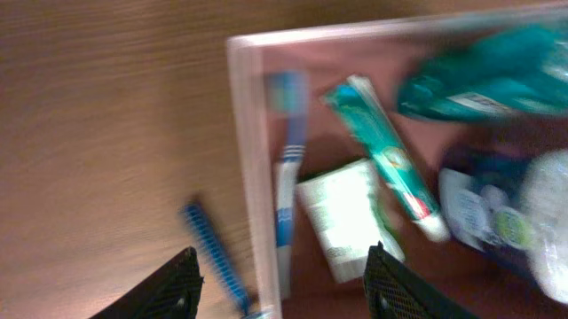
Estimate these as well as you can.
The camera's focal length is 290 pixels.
Question: Up or down, in the image from the gripper's camera, to point the fingers at the toothbrush at pixel [290, 83]?
A) up
B) down
Answer: A)

Question: Along the gripper's pointing direction, would the toothbrush at pixel [290, 83] lie beyond a 13 centimeters advance?
A) No
B) Yes
Answer: B)

Question: I want to know how far the green toothpaste tube at pixel [351, 100] is from the camera.
A) 10 centimeters
B) 22 centimeters
Answer: B)

Question: can u tell if the green toothpaste tube at pixel [351, 100] is left or right of gripper
A) right
B) left
Answer: A)

